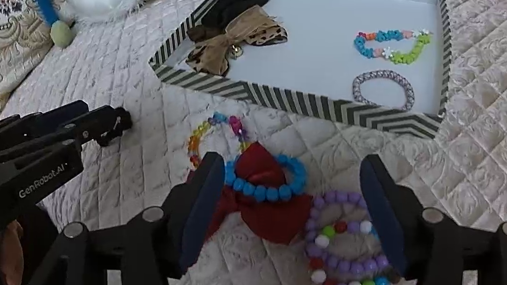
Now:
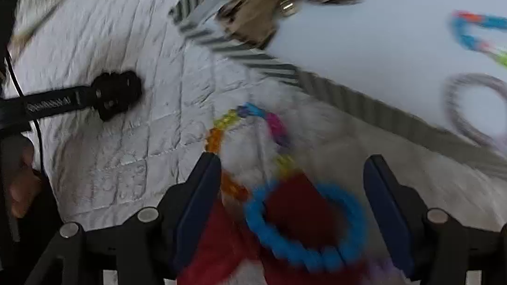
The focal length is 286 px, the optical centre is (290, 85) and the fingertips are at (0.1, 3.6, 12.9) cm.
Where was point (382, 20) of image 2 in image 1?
[305, 50]
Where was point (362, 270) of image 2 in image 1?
[310, 203]
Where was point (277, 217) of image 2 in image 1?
[245, 175]
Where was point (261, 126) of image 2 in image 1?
[226, 128]
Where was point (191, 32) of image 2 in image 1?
[168, 73]
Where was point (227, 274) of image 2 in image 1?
[215, 229]
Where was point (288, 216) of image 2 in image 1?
[253, 173]
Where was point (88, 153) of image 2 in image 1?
[90, 173]
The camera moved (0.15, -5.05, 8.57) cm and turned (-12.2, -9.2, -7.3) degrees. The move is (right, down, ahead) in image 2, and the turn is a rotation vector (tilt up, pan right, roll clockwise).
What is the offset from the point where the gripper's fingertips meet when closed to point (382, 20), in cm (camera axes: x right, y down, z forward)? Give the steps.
Match in image 1: (305, 50)
Lens distortion: too large to triangulate
Estimated depth ~ 22.3 cm
Right of the camera ~ 7.6 cm
Down from the camera ~ -5.4 cm
Offset = (right, down, depth) - fingertips = (7.6, -5.4, 22.3) - (0.1, 3.6, 12.9) = (7.5, -9.0, 9.4) cm
Between the fingers? no
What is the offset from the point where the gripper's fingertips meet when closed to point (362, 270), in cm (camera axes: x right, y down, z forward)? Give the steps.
Match in image 1: (310, 203)
Lens distortion: too large to triangulate
Estimated depth ~ 12.0 cm
Right of the camera ~ 3.7 cm
Down from the camera ~ 9.5 cm
Offset = (right, down, depth) - fingertips = (3.7, 9.5, 12.0) - (0.1, 3.6, 12.9) = (3.6, 5.9, -0.9) cm
Between the fingers? no
